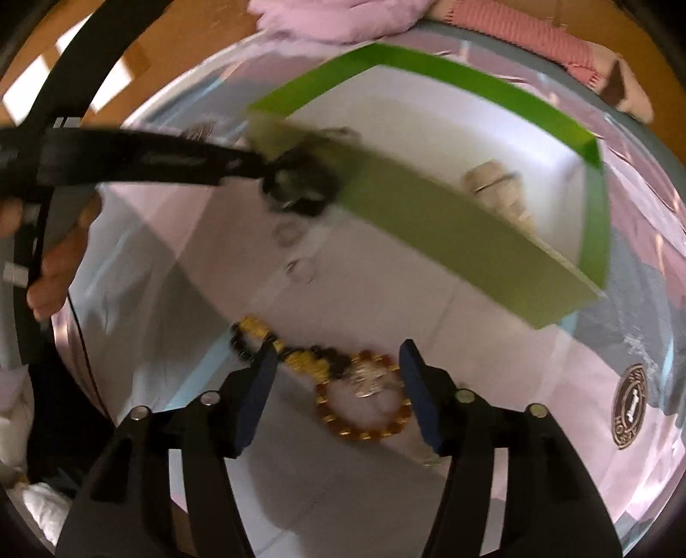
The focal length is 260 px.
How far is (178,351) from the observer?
0.165m

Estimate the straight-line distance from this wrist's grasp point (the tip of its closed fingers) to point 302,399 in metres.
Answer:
0.046

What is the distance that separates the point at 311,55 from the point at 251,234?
41.6cm

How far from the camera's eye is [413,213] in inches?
5.83

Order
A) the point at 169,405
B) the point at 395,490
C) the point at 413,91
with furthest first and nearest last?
1. the point at 413,91
2. the point at 169,405
3. the point at 395,490

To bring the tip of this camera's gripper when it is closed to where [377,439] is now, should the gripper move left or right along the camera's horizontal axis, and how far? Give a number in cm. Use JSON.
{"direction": "right", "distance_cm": 2.1}

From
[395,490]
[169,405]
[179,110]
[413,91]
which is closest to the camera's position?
[395,490]

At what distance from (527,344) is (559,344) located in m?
0.033

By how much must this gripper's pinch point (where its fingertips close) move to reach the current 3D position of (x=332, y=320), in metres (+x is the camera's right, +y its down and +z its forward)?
(-0.005, -0.011, 0.036)

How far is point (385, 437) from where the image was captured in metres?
0.133

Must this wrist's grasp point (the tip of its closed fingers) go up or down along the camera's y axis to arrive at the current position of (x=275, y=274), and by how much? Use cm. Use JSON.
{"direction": "up", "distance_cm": 4.0}

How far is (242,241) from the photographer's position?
7.74 inches

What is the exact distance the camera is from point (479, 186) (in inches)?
6.71

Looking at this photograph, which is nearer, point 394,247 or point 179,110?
point 394,247

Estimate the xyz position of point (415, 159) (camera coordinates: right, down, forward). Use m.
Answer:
(0.069, -0.108, 0.214)

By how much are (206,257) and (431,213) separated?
169 millimetres

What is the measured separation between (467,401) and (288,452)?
4.55 inches

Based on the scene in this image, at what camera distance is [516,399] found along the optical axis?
0.427 ft

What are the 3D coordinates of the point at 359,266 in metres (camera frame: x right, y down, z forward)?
(0.013, -0.009, 0.178)

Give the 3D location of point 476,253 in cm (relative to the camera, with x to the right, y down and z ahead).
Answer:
(7.9, -1.5, 13.6)

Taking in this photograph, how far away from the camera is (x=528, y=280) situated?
0.119 metres

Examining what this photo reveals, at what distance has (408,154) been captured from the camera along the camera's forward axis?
0.712 feet

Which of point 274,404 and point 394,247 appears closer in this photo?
point 274,404

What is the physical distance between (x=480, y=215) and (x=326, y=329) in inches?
4.38

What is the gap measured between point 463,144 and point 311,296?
209 millimetres

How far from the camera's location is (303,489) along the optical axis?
0.123m

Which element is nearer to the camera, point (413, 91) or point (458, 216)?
point (458, 216)
